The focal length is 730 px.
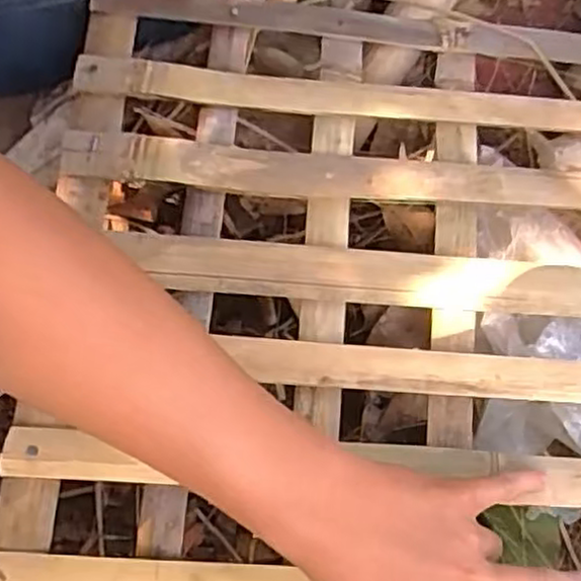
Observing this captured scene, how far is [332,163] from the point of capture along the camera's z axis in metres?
0.515

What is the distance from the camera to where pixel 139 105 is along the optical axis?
57.3cm

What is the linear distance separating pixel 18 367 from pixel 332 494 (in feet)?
0.455

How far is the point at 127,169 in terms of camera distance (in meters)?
0.511

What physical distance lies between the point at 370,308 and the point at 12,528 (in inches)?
10.34

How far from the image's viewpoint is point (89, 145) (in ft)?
1.717

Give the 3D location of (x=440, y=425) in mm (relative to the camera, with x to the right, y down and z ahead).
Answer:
(93, 83, 433)

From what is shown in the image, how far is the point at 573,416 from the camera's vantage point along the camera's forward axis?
0.437 meters

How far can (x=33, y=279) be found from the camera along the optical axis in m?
0.293

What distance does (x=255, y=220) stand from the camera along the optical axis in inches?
23.40

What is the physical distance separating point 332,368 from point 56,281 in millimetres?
193

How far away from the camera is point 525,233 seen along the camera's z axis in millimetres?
505

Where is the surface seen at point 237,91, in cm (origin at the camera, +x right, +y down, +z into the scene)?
(-3.2, -13.2, 54.0)

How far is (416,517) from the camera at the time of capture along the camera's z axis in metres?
0.336

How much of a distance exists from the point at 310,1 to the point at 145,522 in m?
0.402

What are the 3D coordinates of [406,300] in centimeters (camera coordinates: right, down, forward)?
(7.6, 0.8, 46.7)

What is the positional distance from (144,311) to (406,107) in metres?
0.299
